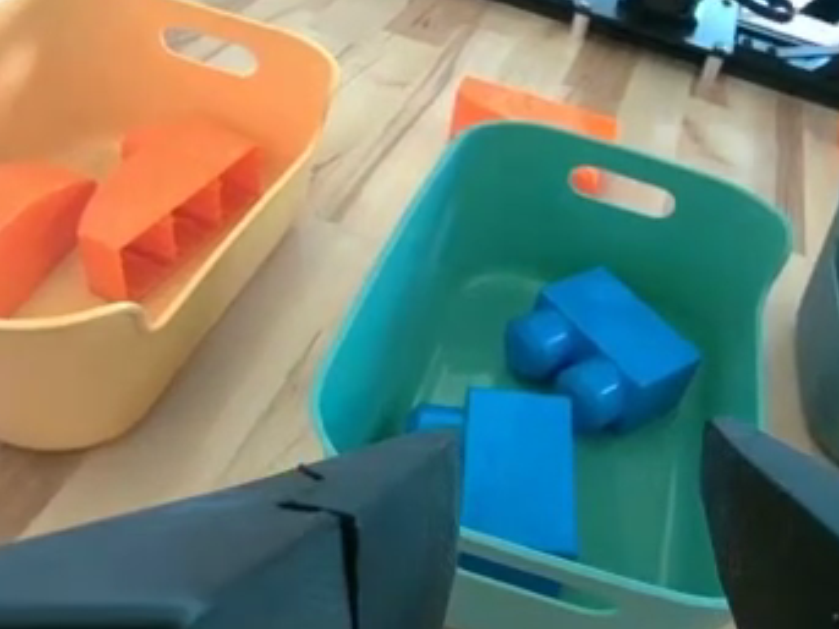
Lining my fingers up with the small orange block at pixel (182,189) takes a sideways move of 15.0 cm to the left.
The distance separating the blue block at pixel (593,346) from the fingertips is 21.8 cm.
Relative to my fingers, the green tray at pixel (502,233) is on my left.
The forward distance from the fingertips along the tool axis to the green tray at pixel (502,233) is 26.2 cm.
Depth-wise, along the approach, the small orange block at pixel (182,189) lies in front of the fingers by 23.8 cm.
